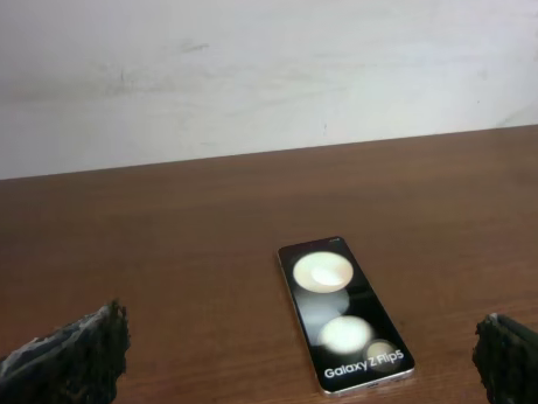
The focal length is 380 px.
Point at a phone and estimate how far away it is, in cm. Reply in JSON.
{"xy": [362, 359], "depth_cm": 27.4}
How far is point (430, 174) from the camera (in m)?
0.530
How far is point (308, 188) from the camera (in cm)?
51.1
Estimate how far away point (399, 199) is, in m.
0.477
